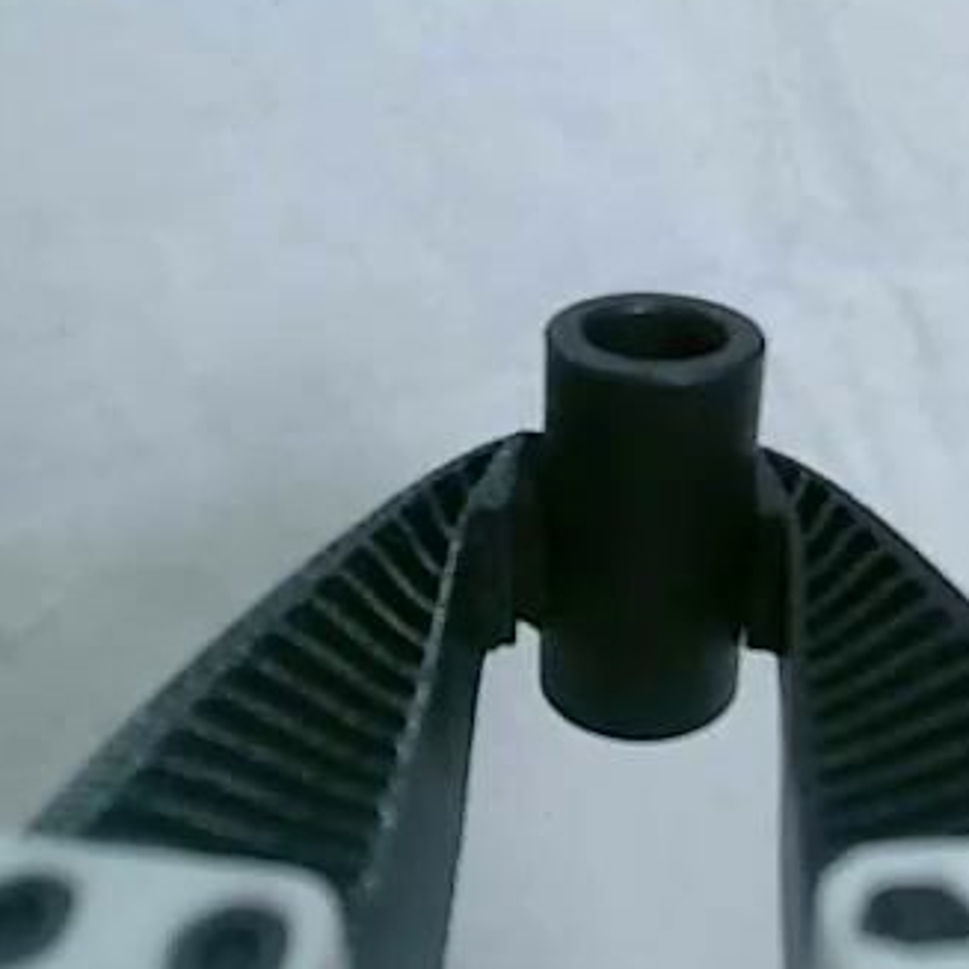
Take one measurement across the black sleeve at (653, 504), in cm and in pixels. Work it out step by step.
Real size ≈ 4.5 cm
Edges: (653, 294), (653, 739)
Size in pixels = 739 - 294 = 445 px
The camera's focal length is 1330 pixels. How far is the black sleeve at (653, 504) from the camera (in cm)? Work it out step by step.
Distance from the camera = focal length * real size / size in pixels = 1330 * 4.5 / 445 = 13.4 cm
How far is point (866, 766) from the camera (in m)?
0.09
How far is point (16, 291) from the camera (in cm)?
22.2
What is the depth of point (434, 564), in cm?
11.4
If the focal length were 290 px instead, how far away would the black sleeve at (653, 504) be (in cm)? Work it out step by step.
Distance from the camera = focal length * real size / size in pixels = 290 * 4.5 / 445 = 2.9 cm
